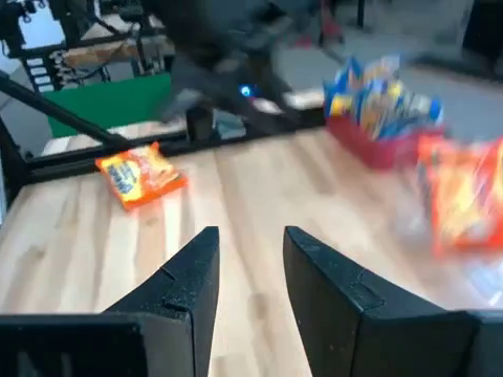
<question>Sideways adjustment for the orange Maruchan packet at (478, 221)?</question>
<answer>right: 10.8 in</answer>
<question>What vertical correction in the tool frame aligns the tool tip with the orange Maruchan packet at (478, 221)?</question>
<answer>down: 4.6 in</answer>
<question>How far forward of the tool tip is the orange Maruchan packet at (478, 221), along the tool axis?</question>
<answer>9.9 in</answer>
